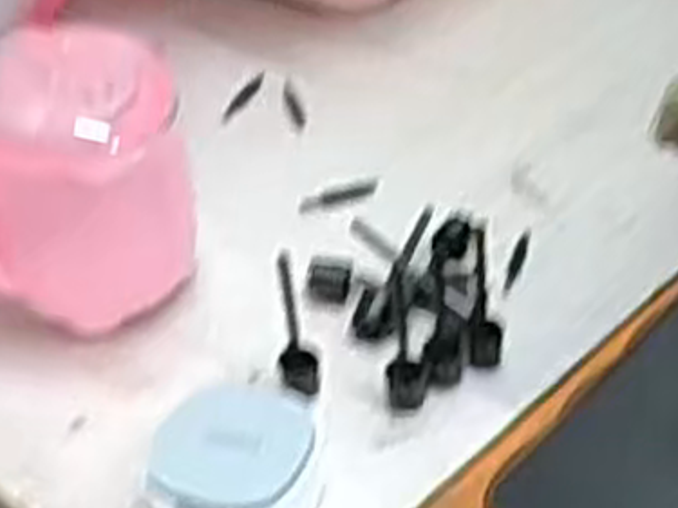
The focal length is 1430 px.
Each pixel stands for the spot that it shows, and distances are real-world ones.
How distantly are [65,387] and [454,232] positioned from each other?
15.8cm

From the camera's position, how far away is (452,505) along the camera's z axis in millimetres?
467

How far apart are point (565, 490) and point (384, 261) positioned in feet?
0.37

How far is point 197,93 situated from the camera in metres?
0.66

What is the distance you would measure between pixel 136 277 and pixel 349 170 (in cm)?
12.0

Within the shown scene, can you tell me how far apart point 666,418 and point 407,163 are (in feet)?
0.53

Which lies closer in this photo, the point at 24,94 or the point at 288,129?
the point at 24,94

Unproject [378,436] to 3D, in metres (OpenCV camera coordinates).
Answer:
(0.014, 0.064, 0.504)

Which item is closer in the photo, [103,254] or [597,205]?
[103,254]

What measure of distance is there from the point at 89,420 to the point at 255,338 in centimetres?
6.8

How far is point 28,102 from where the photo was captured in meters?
0.50

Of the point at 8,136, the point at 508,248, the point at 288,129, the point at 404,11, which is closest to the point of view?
the point at 8,136

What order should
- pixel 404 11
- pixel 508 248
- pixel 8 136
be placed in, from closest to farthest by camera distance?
1. pixel 8 136
2. pixel 508 248
3. pixel 404 11

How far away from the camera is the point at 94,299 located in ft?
1.76

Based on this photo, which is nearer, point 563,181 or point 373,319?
point 373,319

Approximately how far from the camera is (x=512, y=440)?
0.48m

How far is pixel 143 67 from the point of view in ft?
1.70

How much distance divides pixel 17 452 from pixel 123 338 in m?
0.06

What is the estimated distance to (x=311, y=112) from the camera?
0.65m

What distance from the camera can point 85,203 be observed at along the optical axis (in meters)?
0.49

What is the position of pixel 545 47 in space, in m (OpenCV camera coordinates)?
(0.099, -0.099, 0.681)

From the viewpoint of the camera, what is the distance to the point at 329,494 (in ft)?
1.59

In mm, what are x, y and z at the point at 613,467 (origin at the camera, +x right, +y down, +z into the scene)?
(104, 81, 534)
